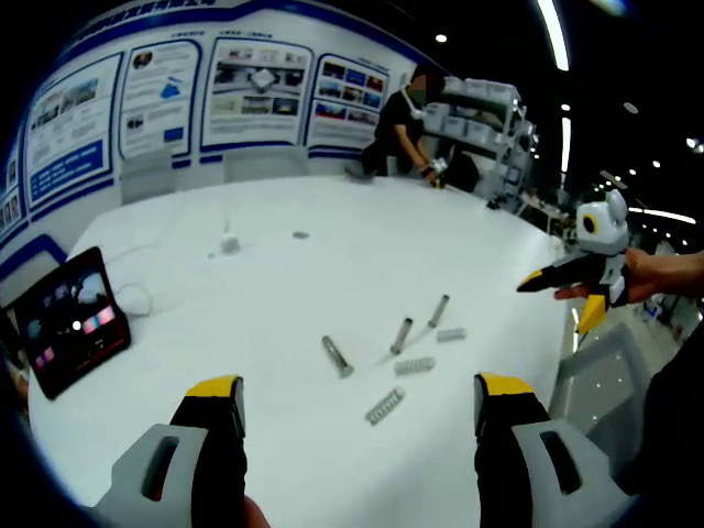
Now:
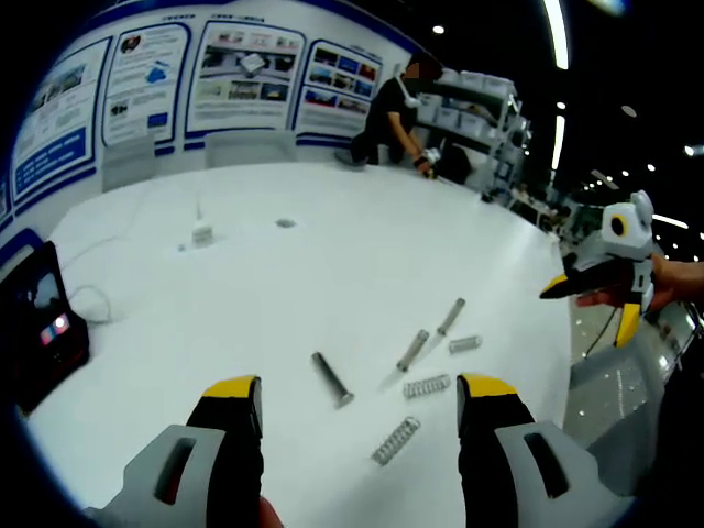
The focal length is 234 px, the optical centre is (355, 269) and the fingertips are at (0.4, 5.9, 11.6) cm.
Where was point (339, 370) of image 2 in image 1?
[342, 349]
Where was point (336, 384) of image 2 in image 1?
[339, 359]
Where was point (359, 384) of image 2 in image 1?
[357, 360]
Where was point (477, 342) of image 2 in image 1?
[464, 334]
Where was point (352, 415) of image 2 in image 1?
[351, 384]
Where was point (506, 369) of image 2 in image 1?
[494, 359]
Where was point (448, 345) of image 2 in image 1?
[436, 335]
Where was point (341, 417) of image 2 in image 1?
[342, 386]
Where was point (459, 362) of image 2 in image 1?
[445, 349]
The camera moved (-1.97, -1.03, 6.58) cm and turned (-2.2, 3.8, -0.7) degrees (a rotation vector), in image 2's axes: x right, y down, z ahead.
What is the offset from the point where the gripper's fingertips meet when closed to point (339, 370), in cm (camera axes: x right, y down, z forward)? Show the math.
In image 1: (342, 349)
Lens distortion: too large to triangulate
Depth by eye ~ 21.8 cm
Right of the camera ~ -1.6 cm
Down from the camera ~ 10.1 cm
Offset = (right, down, depth) - fingertips = (-1.6, 10.1, 21.8) - (0.4, 5.9, 11.6) = (-2.0, 4.2, 10.2) cm
Between the fingers? no
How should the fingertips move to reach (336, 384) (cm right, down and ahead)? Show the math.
In image 1: (339, 359)
Lens distortion: too large to triangulate
Depth by eye ~ 19.3 cm
Right of the camera ~ -1.8 cm
Down from the camera ~ 10.4 cm
Offset = (right, down, depth) - fingertips = (-1.8, 10.4, 19.3) - (0.4, 5.9, 11.6) = (-2.2, 4.5, 7.7) cm
Between the fingers? no
